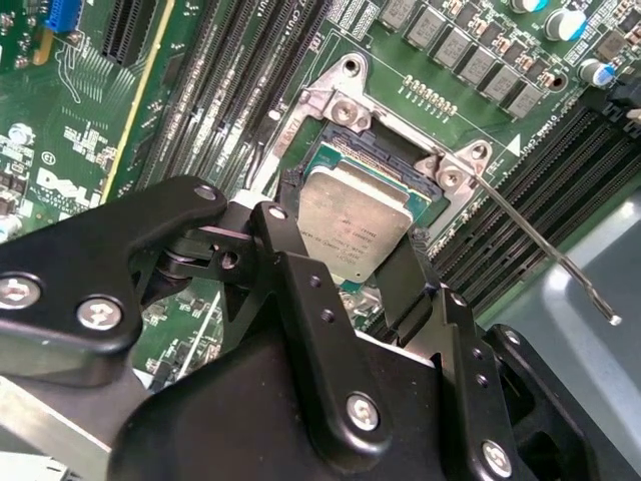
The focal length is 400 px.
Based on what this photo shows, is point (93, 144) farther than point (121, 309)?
Yes

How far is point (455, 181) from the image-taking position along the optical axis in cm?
14.6

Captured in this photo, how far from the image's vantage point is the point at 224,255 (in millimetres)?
109

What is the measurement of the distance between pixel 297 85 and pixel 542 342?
139 millimetres

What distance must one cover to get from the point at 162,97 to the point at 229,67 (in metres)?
0.024

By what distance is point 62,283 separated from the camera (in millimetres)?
63

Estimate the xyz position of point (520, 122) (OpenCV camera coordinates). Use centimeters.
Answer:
(7.1, -4.1, 13.9)

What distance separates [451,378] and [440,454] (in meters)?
0.019

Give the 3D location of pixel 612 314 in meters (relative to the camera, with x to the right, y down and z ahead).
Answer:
(0.064, 0.017, 0.086)

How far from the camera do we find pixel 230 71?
0.132m

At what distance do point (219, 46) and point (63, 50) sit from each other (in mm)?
53

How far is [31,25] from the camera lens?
0.365ft

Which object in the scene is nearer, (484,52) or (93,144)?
(484,52)

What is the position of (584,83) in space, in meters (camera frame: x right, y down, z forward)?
(0.089, -0.052, 0.132)

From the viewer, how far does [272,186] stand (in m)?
0.154

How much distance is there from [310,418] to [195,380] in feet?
0.063

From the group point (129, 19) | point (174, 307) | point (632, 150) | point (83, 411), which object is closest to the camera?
point (83, 411)

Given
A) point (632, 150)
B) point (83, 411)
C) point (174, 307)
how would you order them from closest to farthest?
point (83, 411)
point (632, 150)
point (174, 307)

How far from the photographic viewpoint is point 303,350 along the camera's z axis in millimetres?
70

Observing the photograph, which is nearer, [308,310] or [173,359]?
[308,310]

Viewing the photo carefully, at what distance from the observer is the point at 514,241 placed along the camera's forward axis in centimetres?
16.3

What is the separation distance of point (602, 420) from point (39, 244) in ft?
0.540

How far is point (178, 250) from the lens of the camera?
10.2 centimetres
